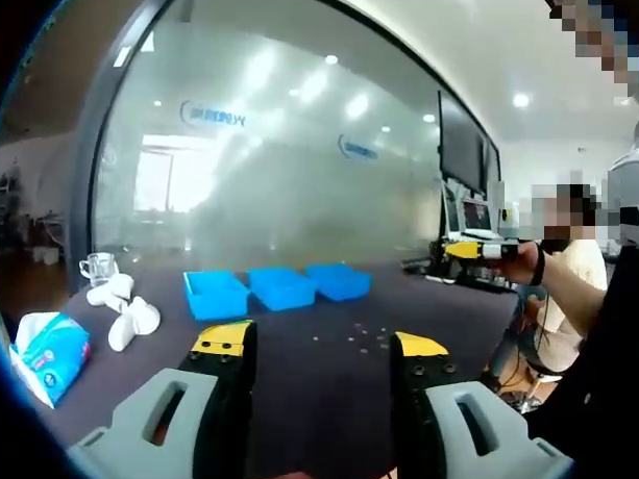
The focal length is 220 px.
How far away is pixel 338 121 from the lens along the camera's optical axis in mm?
868

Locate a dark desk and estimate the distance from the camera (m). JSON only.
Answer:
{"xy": [298, 377], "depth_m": 0.244}

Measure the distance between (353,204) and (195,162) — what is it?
0.67 metres

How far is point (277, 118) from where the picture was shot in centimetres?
72.3

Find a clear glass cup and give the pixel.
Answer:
(98, 268)

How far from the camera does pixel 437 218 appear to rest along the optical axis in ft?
4.64

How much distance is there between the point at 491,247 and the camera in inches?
10.84

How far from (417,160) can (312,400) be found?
136.1 centimetres

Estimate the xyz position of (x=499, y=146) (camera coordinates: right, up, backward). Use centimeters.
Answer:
(287.6, 146.3, -241.5)

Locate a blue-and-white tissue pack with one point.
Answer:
(50, 354)

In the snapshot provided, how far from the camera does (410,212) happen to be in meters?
1.21

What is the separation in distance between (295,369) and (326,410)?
0.09 m

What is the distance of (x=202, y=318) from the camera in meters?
0.35

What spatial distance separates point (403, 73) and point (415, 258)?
4.094 ft

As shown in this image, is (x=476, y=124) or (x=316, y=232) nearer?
(x=316, y=232)

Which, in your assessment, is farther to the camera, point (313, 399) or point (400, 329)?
point (400, 329)

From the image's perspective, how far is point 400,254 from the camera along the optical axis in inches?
47.65

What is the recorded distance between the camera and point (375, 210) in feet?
3.45

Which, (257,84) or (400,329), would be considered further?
(257,84)

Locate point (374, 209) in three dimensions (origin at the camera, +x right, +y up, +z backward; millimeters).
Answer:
(268, 144, -1048)
